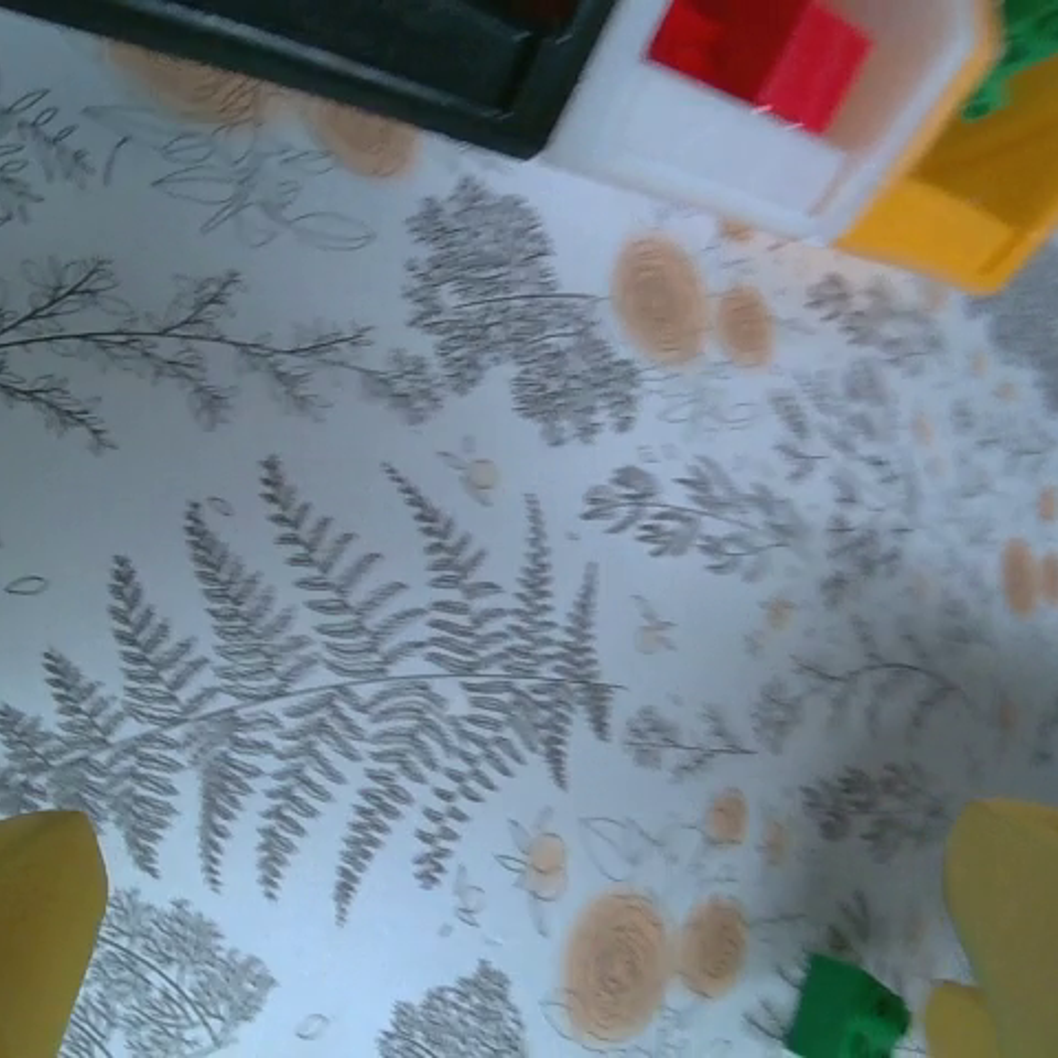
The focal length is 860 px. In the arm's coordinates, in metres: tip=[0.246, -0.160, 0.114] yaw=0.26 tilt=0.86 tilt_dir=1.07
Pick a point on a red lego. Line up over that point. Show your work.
Red lego: at (790, 56)
Spot straight below the gripper: (209, 755)
Offset right in the image ≈ 0.135 m
Offset up in the image ≈ 0.181 m
Image right, in the arm's axes = (cos(yaw), sin(yaw)) = (cos(0.26), sin(0.26)) = (0.966, 0.257)
Image up, in the arm's axes = (-sin(yaw), cos(yaw)) = (-0.257, 0.966)
Move = offset right · image right + offset up · image up = 0.135 · (0.966, 0.257) + 0.181 · (-0.257, 0.966) = (0.084, 0.210) m
Target = tip + move = (0.246, -0.160) + (0.084, 0.210) = (0.330, 0.050) m
Distance to move = √(0.084² + 0.210²) = 0.226 m
Already lined up (within 0.02 m)? 0.226 ≥ 0.02, so no
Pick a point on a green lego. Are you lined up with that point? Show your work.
Green lego: at (851, 1015)
Spot straight below the gripper: (209, 755)
Offset right in the image ≈ 0.200 m
Offset up in the image ≈ -0.097 m
Image right, in the arm's axes = (cos(yaw), sin(yaw)) = (cos(0.26), sin(0.26)) = (0.966, 0.257)
Image up, in the arm's axes = (-sin(yaw), cos(yaw)) = (-0.257, 0.966)
Move = offset right · image right + offset up · image up = 0.200 · (0.966, 0.257) + (-0.097) · (-0.257, 0.966) = (0.218, -0.042) m
Target = tip + move = (0.246, -0.160) + (0.218, -0.042) = (0.464, -0.202) m
Distance to move = √(0.218² + (-0.042)²) = 0.222 m
Lined up (within 0.02 m)? 0.222 ≥ 0.02, so no
